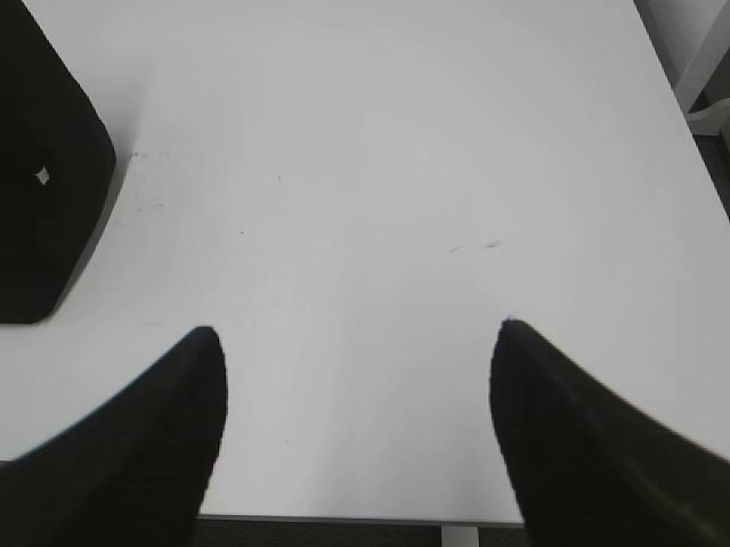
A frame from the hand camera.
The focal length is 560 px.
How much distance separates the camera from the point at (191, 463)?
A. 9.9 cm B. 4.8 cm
A. 9.9 cm
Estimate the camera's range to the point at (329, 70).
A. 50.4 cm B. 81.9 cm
A. 50.4 cm
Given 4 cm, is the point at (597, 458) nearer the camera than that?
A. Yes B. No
B. No
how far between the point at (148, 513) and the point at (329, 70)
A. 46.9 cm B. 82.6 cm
A. 46.9 cm
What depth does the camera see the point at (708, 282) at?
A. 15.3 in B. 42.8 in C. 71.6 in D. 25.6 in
A. 15.3 in
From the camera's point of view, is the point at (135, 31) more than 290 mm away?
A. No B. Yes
B. Yes
